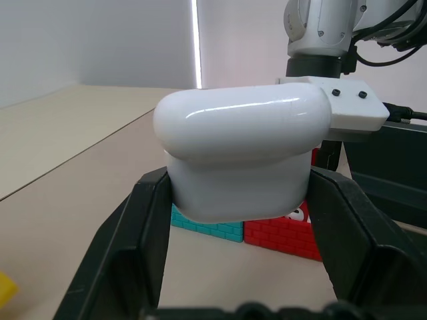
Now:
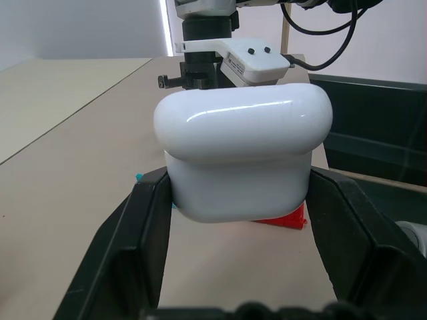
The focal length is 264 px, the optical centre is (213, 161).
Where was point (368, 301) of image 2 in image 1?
on the gripper
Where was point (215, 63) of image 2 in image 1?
hidden
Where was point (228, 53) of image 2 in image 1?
hidden
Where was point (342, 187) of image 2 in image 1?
on the gripper
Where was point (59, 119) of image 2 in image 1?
[95, 139]
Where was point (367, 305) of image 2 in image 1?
on the gripper
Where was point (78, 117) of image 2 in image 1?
[112, 138]
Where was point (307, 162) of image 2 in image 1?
on the gripper
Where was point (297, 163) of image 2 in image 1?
on the gripper
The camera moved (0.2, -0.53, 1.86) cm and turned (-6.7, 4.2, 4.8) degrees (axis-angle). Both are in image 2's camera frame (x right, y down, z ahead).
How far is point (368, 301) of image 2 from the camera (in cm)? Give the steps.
Same point in image 1: it moves with the camera, so can't triangulate
Estimated depth ≈ 6.4 cm
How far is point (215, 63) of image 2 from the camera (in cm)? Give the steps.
Same point in image 1: hidden, so can't triangulate
Estimated depth ≈ 23.6 cm
